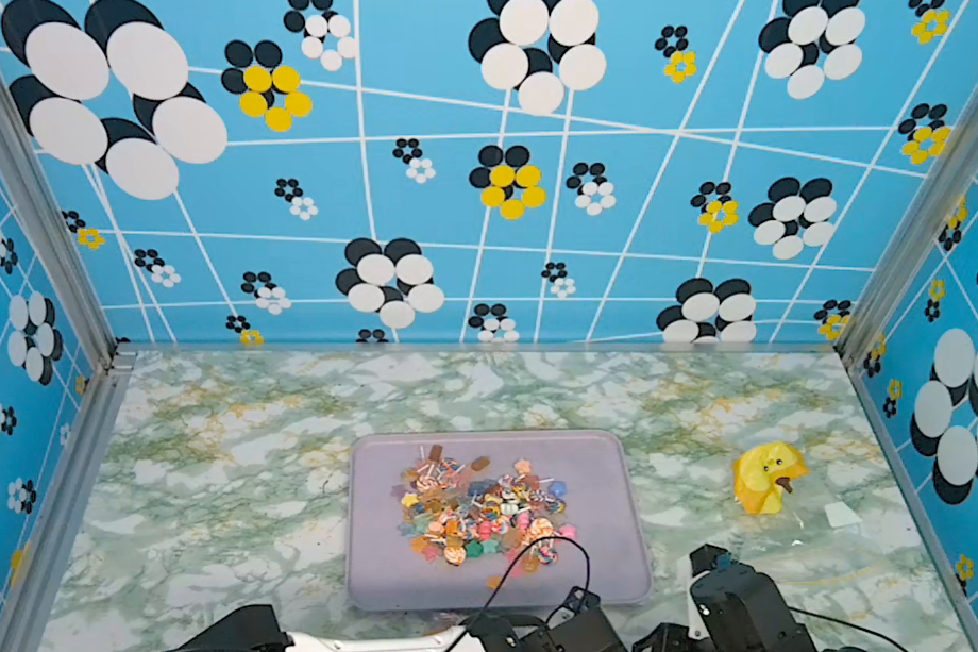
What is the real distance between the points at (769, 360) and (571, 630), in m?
0.745
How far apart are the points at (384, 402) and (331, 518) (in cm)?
21.2
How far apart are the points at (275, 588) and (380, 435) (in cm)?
26.9
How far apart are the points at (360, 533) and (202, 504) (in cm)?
22.3
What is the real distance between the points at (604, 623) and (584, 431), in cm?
50.2
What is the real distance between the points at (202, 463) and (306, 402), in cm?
17.5
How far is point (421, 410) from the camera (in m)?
1.155
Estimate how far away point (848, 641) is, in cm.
92.5
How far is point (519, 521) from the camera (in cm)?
100.4
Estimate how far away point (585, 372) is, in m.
1.203
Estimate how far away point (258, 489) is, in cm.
106.9
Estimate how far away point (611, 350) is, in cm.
122.8
